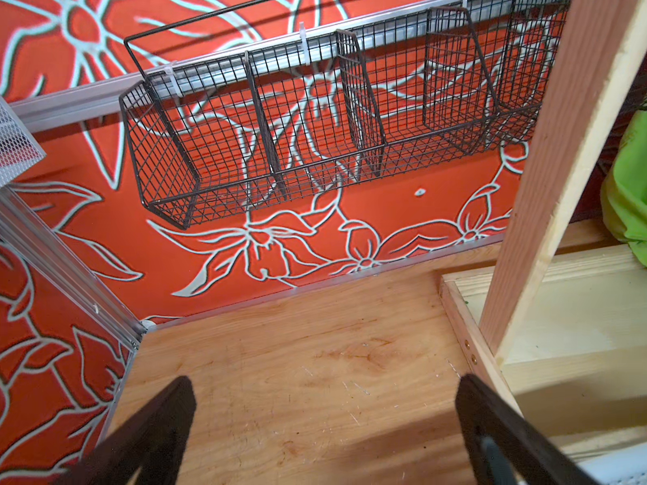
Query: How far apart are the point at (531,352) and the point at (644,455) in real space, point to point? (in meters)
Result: 0.166
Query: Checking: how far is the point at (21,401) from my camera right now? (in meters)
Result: 0.356
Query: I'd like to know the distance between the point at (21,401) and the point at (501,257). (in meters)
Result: 0.615
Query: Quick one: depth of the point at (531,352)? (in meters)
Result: 0.394
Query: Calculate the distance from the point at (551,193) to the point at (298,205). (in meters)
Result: 0.343
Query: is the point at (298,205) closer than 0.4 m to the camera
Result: no
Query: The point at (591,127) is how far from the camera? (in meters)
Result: 0.172
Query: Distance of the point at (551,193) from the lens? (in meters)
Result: 0.213
